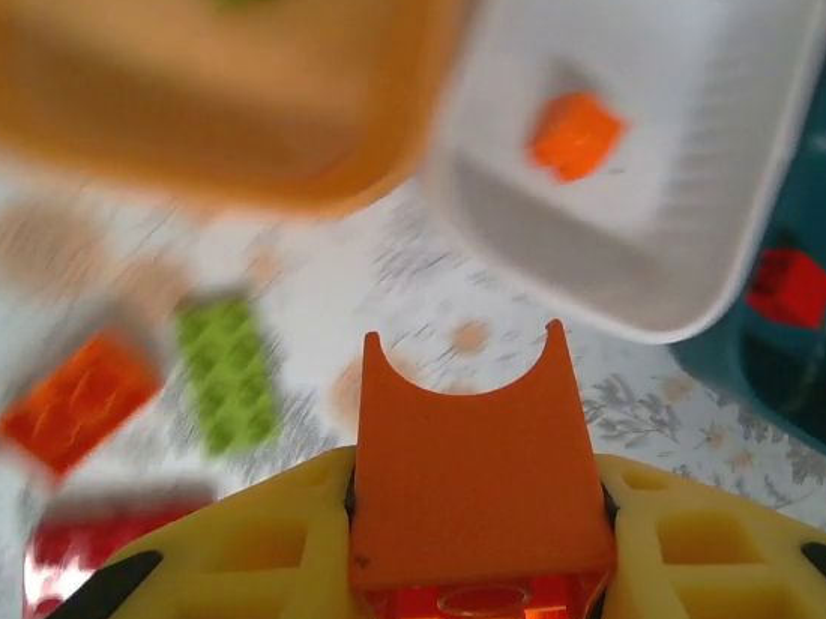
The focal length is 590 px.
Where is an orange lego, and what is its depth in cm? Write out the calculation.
Location: (478, 463)
Edge pixels: (355, 475), (598, 475)
Apparent span = 598 − 355 = 243 px
Actual span ≈ 3.1 cm
Distance = focal length × actual span ÷ apparent span = 590 × 3.1 ÷ 243 = 7.5 cm
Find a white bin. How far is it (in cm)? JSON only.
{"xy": [705, 74], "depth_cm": 32.6}
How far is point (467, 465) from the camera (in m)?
0.075
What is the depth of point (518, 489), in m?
0.072
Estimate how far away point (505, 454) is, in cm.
7.6
